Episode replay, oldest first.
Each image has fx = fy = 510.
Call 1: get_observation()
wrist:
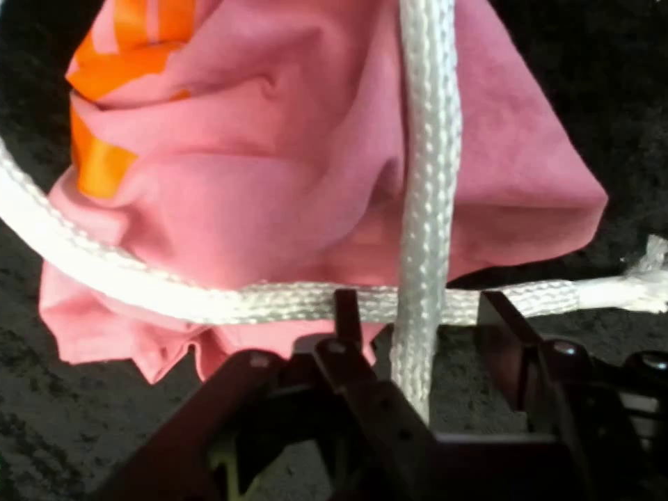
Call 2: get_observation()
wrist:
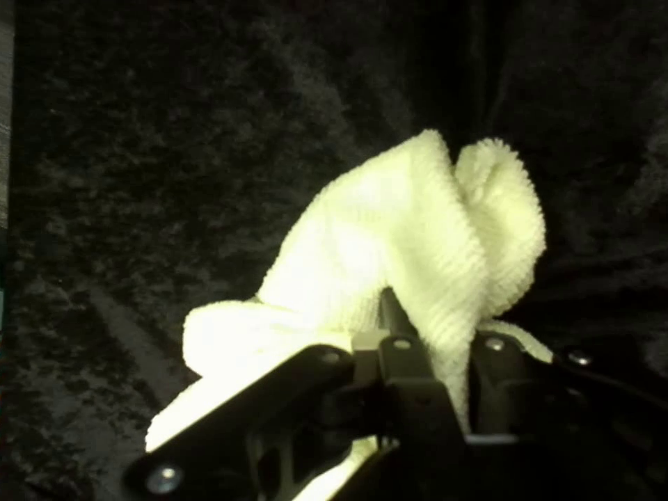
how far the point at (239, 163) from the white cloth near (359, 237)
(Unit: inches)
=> approx 2.2 in
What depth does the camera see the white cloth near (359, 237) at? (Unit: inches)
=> Somewhere near 6.2 in.
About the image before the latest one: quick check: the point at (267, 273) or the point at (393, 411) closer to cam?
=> The point at (393, 411).
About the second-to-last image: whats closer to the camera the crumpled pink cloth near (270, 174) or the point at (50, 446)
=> The crumpled pink cloth near (270, 174) is closer.
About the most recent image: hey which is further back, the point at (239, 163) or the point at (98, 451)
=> The point at (98, 451) lies farther out.
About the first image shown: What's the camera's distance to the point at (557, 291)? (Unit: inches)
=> Looks like 8.0 in.
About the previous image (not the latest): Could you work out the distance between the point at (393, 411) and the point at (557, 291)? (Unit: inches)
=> I get 5.3 in.
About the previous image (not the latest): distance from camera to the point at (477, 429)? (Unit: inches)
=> About 9.5 in from the camera.
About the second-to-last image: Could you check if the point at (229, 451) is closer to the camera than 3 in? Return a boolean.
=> False
